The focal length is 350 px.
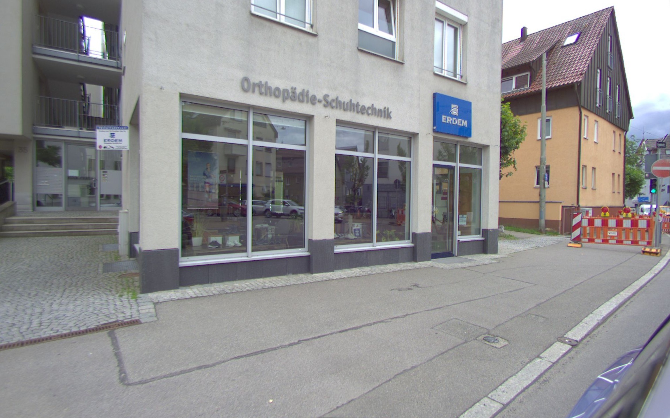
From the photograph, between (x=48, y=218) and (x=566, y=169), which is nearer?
(x=48, y=218)

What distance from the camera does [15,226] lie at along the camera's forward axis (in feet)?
32.6

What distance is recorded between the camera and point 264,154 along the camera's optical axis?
471 inches

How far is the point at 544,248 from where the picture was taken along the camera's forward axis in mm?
11238

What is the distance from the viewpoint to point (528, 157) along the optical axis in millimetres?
20913

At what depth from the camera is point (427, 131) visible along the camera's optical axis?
8.26m

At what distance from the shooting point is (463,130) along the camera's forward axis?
8.83 m

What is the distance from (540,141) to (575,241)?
9878mm

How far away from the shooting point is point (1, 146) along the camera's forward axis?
1230cm

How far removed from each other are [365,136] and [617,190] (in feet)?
76.2

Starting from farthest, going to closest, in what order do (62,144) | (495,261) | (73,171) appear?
(73,171)
(62,144)
(495,261)

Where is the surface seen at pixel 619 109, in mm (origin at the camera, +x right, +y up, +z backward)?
(19178, 6110, -22957)

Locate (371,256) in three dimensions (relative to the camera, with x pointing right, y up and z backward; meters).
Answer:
(0.88, -1.09, -7.53)

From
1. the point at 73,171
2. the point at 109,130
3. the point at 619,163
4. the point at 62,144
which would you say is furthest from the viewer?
the point at 619,163

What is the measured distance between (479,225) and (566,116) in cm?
1391

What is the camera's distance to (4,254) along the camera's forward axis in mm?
7249

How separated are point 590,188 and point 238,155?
1986cm

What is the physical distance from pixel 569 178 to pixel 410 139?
15.8 m

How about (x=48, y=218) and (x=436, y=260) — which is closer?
(x=436, y=260)

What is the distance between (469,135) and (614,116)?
19.8m

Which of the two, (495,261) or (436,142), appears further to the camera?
(436,142)

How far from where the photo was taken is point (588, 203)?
1966 cm

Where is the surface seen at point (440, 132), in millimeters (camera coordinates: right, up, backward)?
(2719, 1711, -8531)
